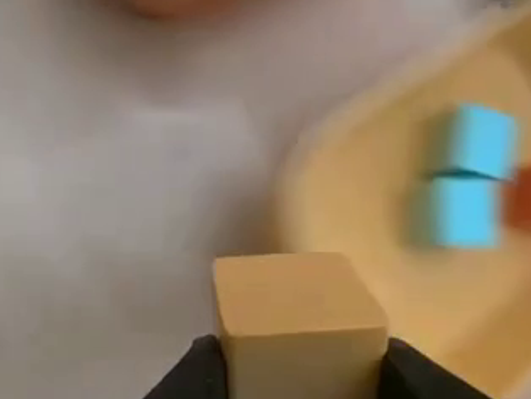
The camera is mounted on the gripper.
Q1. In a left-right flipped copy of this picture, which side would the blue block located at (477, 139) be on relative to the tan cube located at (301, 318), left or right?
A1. left

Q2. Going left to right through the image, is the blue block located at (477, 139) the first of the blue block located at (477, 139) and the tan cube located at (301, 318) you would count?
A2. no

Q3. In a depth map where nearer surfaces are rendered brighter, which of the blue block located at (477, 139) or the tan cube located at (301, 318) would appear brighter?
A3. the tan cube

